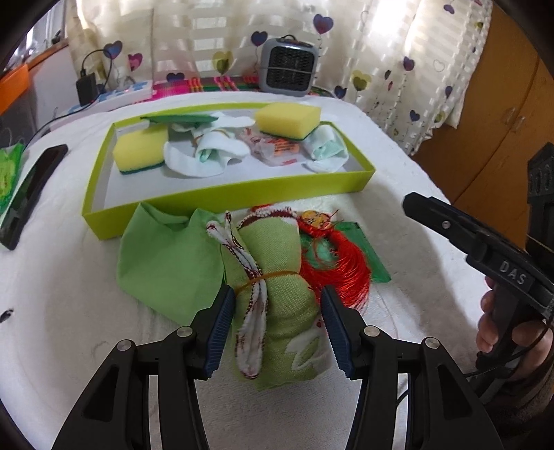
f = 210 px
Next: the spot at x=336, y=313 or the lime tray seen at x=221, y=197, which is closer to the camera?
The spot at x=336, y=313.
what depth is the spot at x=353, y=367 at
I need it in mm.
62 millimeters.
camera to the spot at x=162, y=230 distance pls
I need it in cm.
13.6 centimeters.
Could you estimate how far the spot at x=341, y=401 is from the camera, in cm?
11.0 centimeters.
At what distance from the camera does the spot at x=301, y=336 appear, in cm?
10.0 centimeters.
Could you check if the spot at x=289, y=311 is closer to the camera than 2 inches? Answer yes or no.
No.
